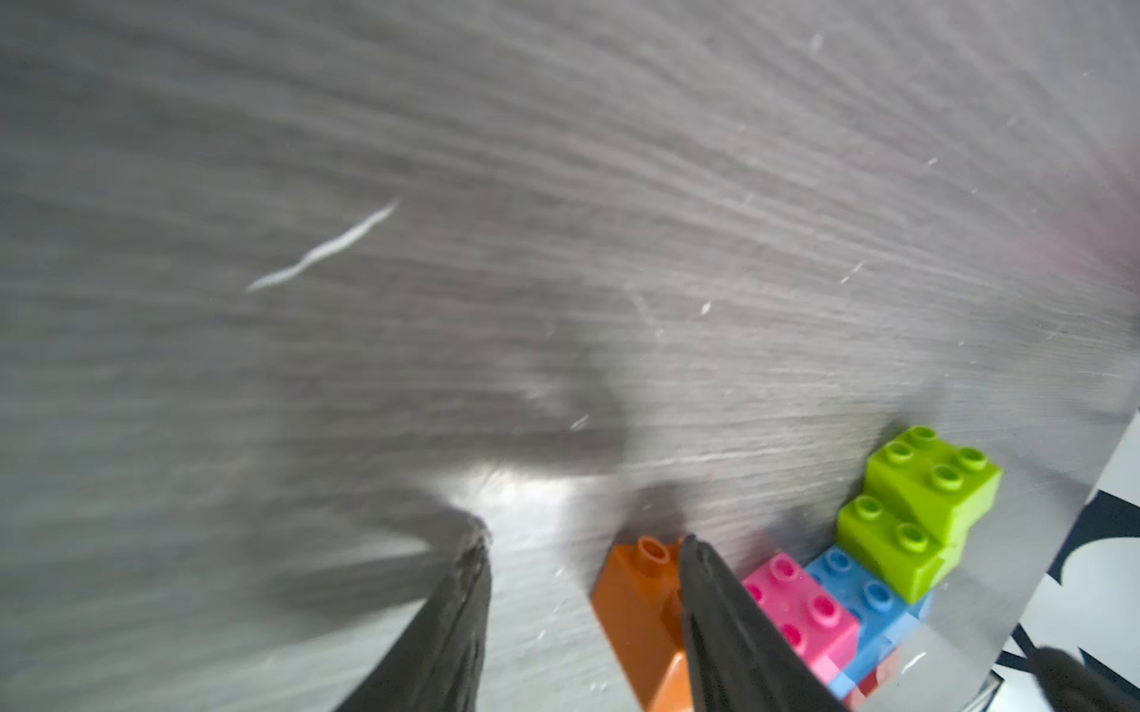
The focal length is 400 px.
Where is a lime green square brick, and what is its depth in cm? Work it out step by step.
Location: (932, 480)
Opposite edges: (907, 518), (953, 445)
Apparent span = √((953 − 907)² + (518 − 445)²) = 86 px
Real span ≈ 3.4 cm
Distance from the camera = focal length × real span ÷ apparent span = 400 × 3.4 ÷ 86 = 15.8 cm
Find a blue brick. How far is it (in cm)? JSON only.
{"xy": [888, 619], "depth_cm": 14.7}
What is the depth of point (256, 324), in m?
0.063
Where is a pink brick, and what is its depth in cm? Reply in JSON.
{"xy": [817, 626], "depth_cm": 13.0}
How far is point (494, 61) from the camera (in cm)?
6.6
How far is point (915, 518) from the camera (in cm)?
15.3
